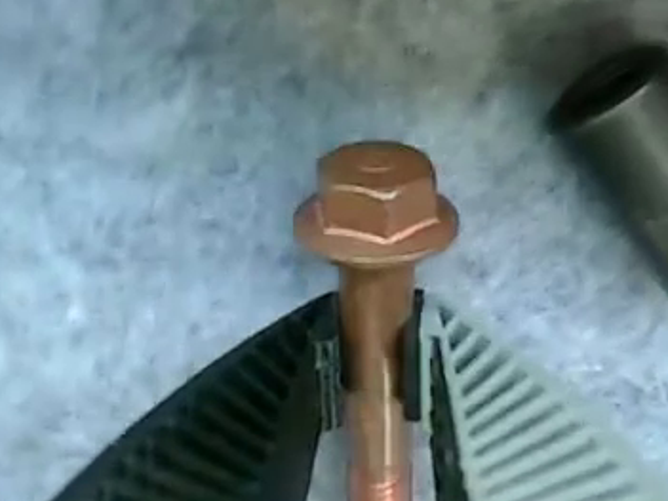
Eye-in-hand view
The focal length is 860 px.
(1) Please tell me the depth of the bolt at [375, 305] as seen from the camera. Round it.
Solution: 11 centimeters
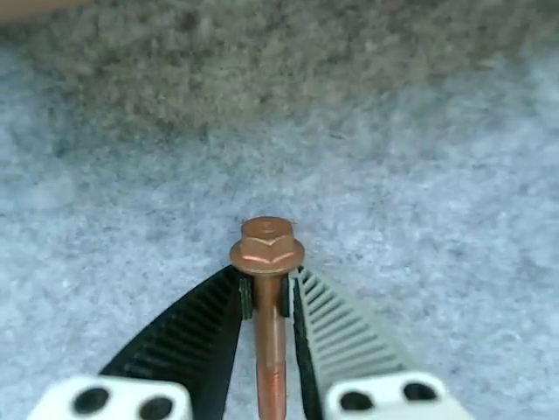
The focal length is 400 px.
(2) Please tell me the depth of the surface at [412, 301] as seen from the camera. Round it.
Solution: 12 centimeters
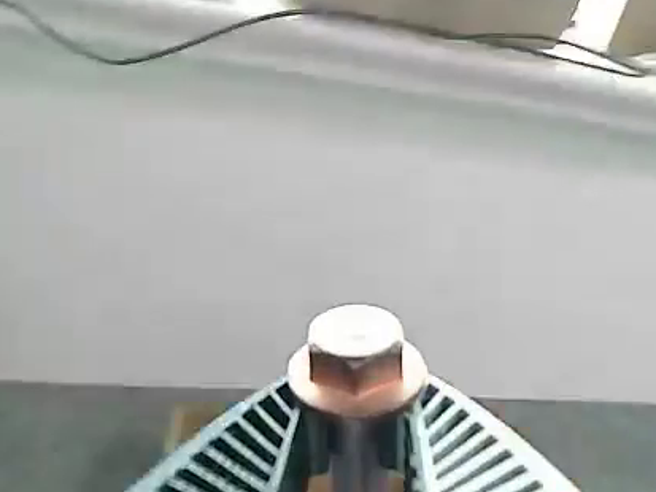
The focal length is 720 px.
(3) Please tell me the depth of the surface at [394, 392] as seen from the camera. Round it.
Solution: 11 centimeters
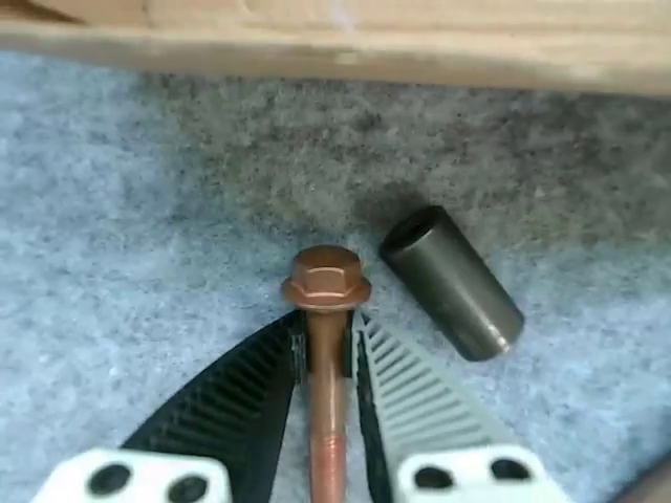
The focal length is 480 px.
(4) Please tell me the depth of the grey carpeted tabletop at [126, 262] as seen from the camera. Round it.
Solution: 11 centimeters
